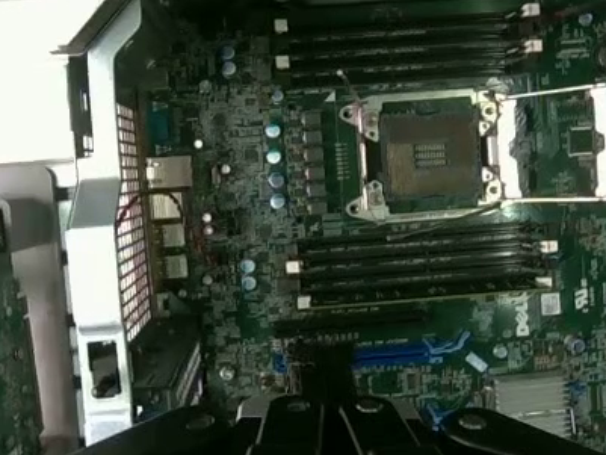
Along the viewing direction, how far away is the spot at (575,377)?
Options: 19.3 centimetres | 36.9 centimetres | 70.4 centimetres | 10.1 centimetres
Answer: 36.9 centimetres
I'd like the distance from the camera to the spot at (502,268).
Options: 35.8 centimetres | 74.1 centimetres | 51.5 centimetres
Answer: 35.8 centimetres
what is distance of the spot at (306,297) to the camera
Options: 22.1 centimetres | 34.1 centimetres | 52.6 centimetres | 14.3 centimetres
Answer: 34.1 centimetres
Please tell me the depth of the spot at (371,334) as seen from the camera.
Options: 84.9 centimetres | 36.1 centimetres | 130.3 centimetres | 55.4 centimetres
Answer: 36.1 centimetres
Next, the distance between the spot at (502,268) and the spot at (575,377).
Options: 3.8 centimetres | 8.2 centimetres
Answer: 8.2 centimetres
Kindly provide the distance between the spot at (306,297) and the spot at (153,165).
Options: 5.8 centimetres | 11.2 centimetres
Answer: 11.2 centimetres
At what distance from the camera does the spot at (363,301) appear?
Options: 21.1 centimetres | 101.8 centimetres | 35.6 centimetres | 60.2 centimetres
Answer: 35.6 centimetres
